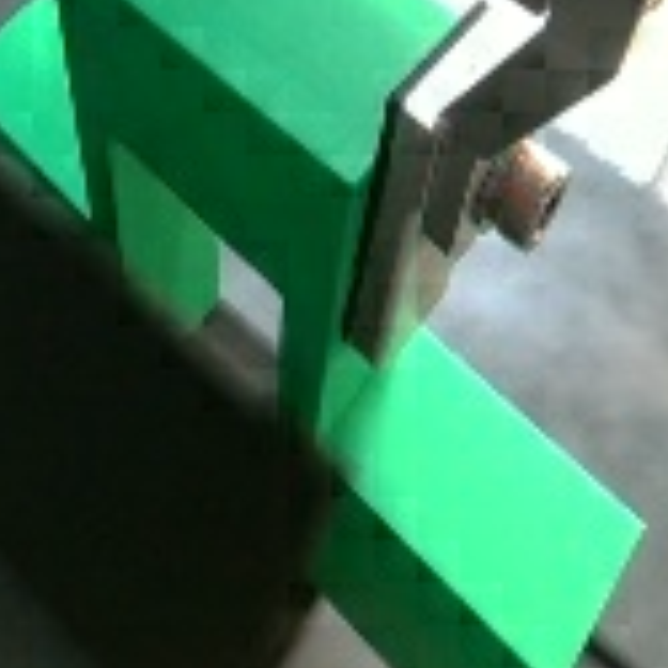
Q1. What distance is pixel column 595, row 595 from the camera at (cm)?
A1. approximately 20.5 centimeters

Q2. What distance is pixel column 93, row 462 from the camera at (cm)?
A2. approximately 14.7 centimeters

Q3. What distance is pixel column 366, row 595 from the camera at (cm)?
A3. approximately 22.7 centimeters

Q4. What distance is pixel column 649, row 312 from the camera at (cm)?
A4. approximately 43.0 centimeters

